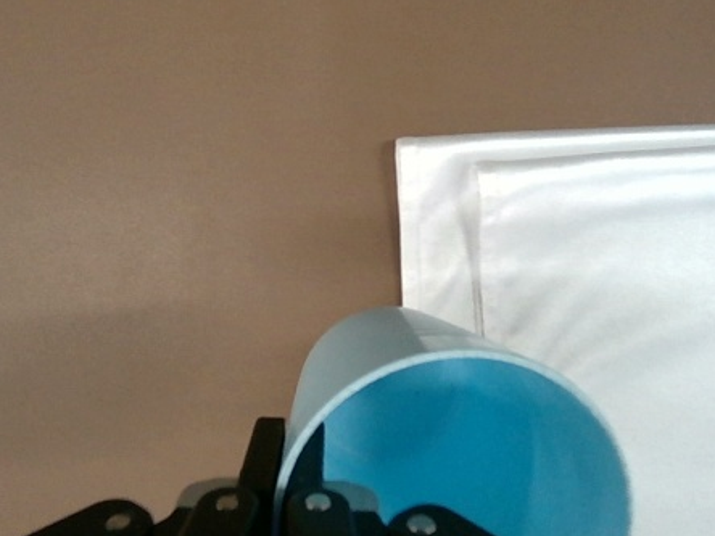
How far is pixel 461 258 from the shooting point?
35.8 centimetres

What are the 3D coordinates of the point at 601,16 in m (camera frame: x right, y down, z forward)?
(0.143, -0.148, 0.365)

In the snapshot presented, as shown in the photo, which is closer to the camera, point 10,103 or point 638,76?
point 10,103

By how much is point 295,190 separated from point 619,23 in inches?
8.44

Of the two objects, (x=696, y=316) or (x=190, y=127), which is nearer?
(x=190, y=127)

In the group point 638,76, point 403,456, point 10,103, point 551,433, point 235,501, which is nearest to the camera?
point 235,501

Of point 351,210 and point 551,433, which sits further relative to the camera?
point 351,210

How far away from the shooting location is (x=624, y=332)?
14.52 inches

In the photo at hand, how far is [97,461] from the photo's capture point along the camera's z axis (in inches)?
13.57

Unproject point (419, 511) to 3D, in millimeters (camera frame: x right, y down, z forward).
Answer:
(11, 44, 116)

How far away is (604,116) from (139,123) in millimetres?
268

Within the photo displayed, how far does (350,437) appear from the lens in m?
0.209

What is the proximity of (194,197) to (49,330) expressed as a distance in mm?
109

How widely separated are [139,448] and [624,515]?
0.278 m

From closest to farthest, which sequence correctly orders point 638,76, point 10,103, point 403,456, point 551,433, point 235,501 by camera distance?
point 235,501, point 551,433, point 403,456, point 10,103, point 638,76

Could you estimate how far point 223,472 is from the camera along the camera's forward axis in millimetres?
352

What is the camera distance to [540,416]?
169 millimetres

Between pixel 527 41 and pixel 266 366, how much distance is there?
24.0cm

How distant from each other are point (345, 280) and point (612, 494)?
0.740 ft

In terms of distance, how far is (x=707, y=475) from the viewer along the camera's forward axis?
0.376 m

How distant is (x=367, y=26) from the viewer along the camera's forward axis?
13.87 inches

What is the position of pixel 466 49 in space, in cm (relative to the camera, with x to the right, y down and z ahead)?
(6.3, -12.7, 35.8)

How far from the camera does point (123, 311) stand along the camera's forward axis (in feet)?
1.128
